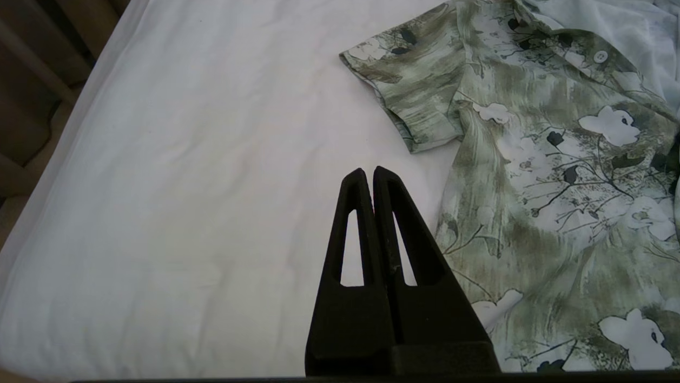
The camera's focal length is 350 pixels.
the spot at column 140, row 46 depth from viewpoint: 43cm
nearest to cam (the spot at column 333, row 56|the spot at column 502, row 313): the spot at column 502, row 313
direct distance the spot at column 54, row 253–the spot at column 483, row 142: 41cm
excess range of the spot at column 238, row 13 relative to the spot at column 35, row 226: 13cm
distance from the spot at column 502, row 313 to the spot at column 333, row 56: 34cm
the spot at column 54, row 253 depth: 32cm
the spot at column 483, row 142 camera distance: 33cm
